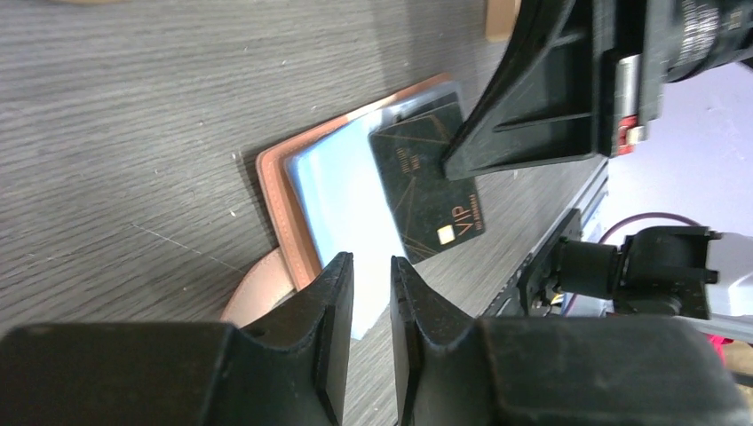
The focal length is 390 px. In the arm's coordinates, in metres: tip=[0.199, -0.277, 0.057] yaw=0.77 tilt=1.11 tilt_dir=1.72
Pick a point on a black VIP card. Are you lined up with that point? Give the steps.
Black VIP card: at (435, 204)
Going straight down, the gripper lands at: (311, 252)
Offset right in the picture ≈ 0.080 m
Offset up in the picture ≈ 0.020 m
Picture right, in the arm's axes = (cos(yaw), sin(yaw)) = (cos(0.77), sin(0.77)) = (0.718, 0.696)
Picture up, in the arm's axes = (-sin(yaw), cos(yaw)) = (-0.696, 0.718)
Move = offset right * picture right + offset up * picture up = 0.080 * (0.718, 0.696) + 0.020 * (-0.696, 0.718) = (0.044, 0.070) m
New position = tip + move = (0.199, -0.277) + (0.044, 0.070) = (0.243, -0.207) m
Distance to move = sqrt(0.044^2 + 0.070^2) = 0.083 m
Lined up (within 0.02 m)? 0.083 >= 0.02, so no
